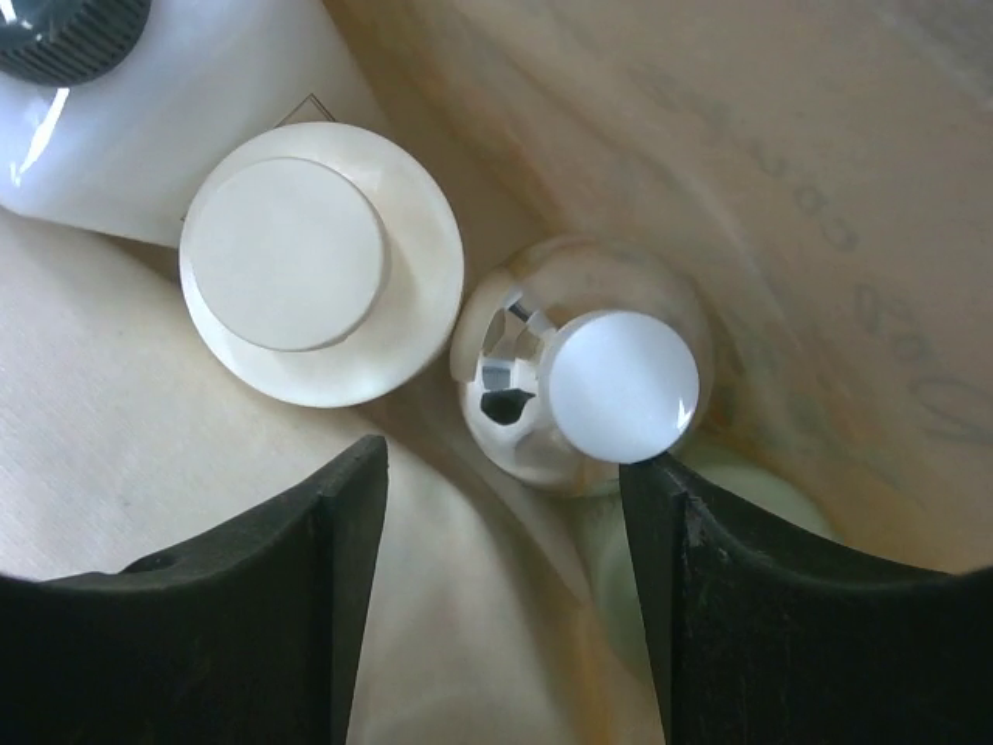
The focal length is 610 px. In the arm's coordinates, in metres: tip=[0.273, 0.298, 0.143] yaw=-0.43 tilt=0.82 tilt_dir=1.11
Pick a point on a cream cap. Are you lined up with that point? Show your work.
Cream cap: pixel (318, 264)
Spot straight below the gripper: (501, 440)
Gap right in the picture ≈ -0.038 m
Gap up in the picture ≈ 0.041 m
Picture right, in the arm's axes = (cos(yaw), sin(yaw)) = (cos(-0.43), sin(-0.43)) = (0.909, -0.417)
Picture up, in the arm's axes = (-sin(yaw), cos(yaw)) = (0.417, 0.909)
Move = gap right · picture right + gap up · picture up = -0.038 · (0.909, -0.417) + 0.041 · (0.417, 0.909) = (-0.017, 0.053) m
New position = tip + move = (0.273, 0.298) + (-0.017, 0.053) = (0.256, 0.351) m
Length of the move = √((-0.017)² + 0.053²) = 0.056 m
Lined up (within 0.02 m)? 0.056 ≥ 0.02, so no
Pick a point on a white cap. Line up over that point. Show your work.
White cap: pixel (621, 381)
Spot straight below the gripper: (501, 440)
Gap right in the picture ≈ 0.022 m
Gap up in the picture ≈ 0.018 m
Picture right, in the arm's axes = (cos(yaw), sin(yaw)) = (cos(-0.43), sin(-0.43)) = (0.909, -0.417)
Picture up, in the arm's axes = (-sin(yaw), cos(yaw)) = (0.417, 0.909)
Move = gap right · picture right + gap up · picture up = 0.022 · (0.909, -0.417) + 0.018 · (0.417, 0.909) = (0.028, 0.007) m
New position = tip + move = (0.273, 0.298) + (0.028, 0.007) = (0.301, 0.305) m
Length of the move = √(0.028² + 0.007²) = 0.029 m
Lined up before the move (within 0.02 m)? 0.029 ≥ 0.02, so no
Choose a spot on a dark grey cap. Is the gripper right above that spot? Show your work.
Dark grey cap: pixel (70, 31)
Spot straight below the gripper: (501, 440)
Gap right in the picture ≈ -0.070 m
Gap up in the picture ≈ 0.075 m
Picture right, in the arm's axes = (cos(yaw), sin(yaw)) = (cos(-0.43), sin(-0.43)) = (0.909, -0.417)
Picture up, in the arm's axes = (-sin(yaw), cos(yaw)) = (0.417, 0.909)
Move = gap right · picture right + gap up · picture up = -0.070 · (0.909, -0.417) + 0.075 · (0.417, 0.909) = (-0.032, 0.097) m
New position = tip + move = (0.273, 0.298) + (-0.032, 0.097) = (0.241, 0.395) m
Length of the move = √((-0.032)² + 0.097²) = 0.102 m
Lined up (within 0.02 m)? 0.102 ≥ 0.02, so no
